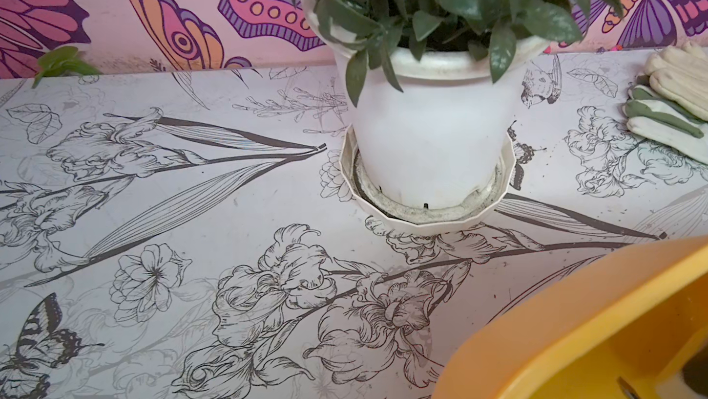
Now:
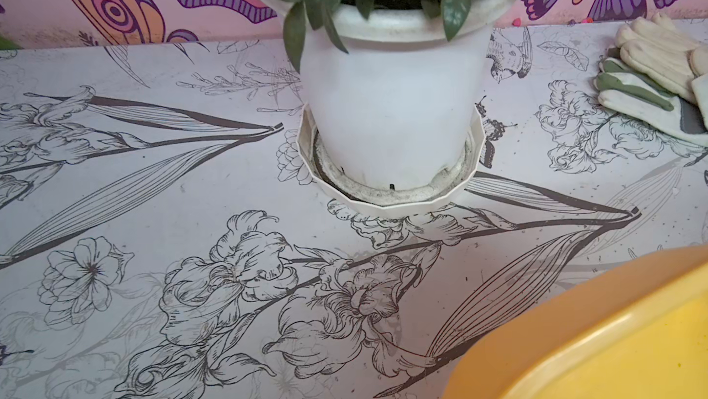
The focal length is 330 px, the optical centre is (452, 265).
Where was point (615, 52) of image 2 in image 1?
[644, 79]
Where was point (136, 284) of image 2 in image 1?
[193, 288]
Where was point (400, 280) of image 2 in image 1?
[431, 295]
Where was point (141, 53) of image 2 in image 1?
[203, 78]
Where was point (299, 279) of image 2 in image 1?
[337, 290]
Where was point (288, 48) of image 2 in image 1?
[349, 86]
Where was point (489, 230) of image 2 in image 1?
[517, 250]
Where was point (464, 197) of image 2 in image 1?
[494, 217]
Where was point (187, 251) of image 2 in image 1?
[238, 259]
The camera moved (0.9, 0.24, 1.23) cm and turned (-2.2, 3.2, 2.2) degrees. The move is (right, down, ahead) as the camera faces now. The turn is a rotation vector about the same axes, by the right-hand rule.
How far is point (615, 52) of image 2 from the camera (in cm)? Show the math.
Same point in image 1: (644, 79)
Lens distortion: small, but non-square pixels can throw off triangulation
Estimated depth: about 39.6 cm
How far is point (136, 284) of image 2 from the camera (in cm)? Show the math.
Same point in image 1: (193, 288)
Lens distortion: small
Corrected for the turn = (193, 288) rotated by (2.2, -3.2, -2.2) degrees = (163, 287)
Shift in x = 163 - 136 = 27 px
Pixels from centre = 163 - 452 = -289 px
Depth = (focal length * move right - pixels from centre * move ahead) / shift = (330 * 0.9 - (-289) * 1.23) / 27 = (297 - (-355.47)) / 27 = 652.47 / 27 = 24.2 cm
